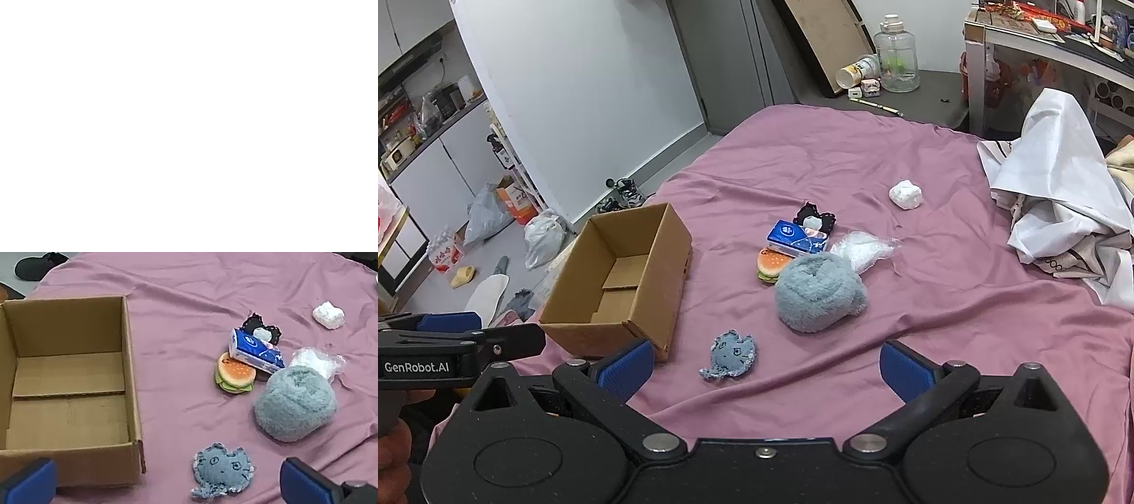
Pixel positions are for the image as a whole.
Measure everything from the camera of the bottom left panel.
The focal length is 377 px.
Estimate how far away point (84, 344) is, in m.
0.471
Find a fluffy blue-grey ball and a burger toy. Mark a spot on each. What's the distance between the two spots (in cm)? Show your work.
Fluffy blue-grey ball: at (295, 402), depth ≈ 38.0 cm
Burger toy: at (236, 373), depth ≈ 45.4 cm
Gap in the image plane ≈ 6.0 cm
Depth gap = 45.4 - 38.0 = 7.4 cm
Distance = √(gap in the image plane² + depth gap²) = √(6.0² + 7.4²) = 9.5 cm
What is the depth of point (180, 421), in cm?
43.5
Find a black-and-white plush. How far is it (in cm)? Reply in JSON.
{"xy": [261, 330], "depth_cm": 50.5}
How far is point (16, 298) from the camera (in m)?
1.246
